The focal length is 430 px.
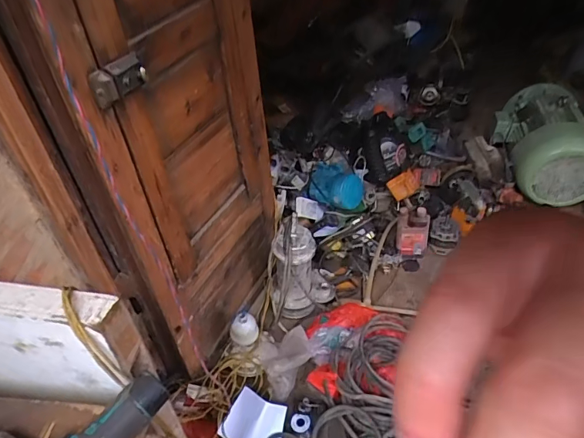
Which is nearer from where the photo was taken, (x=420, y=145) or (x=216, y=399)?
(x=216, y=399)

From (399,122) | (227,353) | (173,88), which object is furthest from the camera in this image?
(399,122)

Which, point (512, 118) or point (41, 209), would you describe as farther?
point (512, 118)

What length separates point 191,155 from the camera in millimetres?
1137

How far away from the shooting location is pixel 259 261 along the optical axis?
1.657 metres

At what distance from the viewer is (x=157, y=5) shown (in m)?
0.948

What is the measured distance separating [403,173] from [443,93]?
0.871m

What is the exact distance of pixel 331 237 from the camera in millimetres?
1772

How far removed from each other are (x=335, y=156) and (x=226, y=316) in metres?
0.873

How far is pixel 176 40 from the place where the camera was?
1009mm

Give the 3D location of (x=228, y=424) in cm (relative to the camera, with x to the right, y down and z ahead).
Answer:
(-18.0, 58.3, 122.8)

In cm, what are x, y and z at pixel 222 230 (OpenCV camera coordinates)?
(-21.5, 3.7, 133.6)

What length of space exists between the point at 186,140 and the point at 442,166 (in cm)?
133.1

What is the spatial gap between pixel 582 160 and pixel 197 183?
1.544 metres

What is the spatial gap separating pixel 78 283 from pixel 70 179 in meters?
0.260

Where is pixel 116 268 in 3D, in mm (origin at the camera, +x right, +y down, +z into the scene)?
(-464, 131, 1144)

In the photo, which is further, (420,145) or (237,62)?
(420,145)

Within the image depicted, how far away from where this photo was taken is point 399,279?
1.716 meters

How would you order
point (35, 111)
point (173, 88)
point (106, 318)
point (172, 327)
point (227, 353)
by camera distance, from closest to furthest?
point (106, 318) → point (35, 111) → point (173, 88) → point (172, 327) → point (227, 353)

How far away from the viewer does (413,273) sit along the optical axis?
67.94 inches

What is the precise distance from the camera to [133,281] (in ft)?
3.845

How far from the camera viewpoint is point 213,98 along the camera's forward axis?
1.176m

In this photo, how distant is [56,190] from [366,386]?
3.476ft
